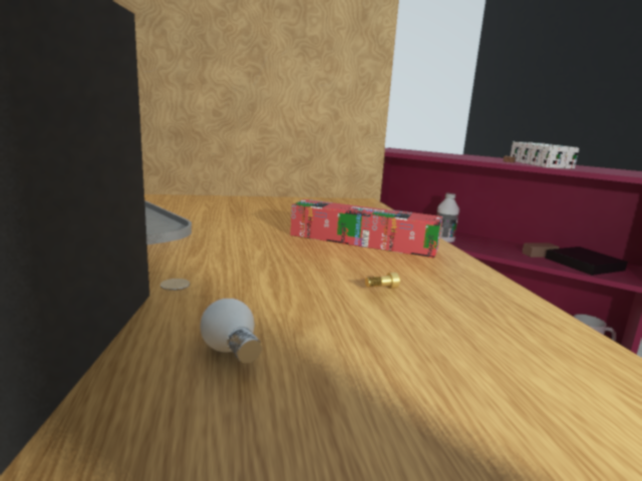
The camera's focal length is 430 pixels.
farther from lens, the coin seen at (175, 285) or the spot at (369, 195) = The spot at (369, 195).
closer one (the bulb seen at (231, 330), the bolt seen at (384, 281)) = The bulb.
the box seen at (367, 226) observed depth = 543 mm.
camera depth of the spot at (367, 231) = 544 mm.
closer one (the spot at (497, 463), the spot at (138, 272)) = The spot at (497, 463).
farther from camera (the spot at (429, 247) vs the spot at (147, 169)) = The spot at (147, 169).
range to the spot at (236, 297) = 381 mm.
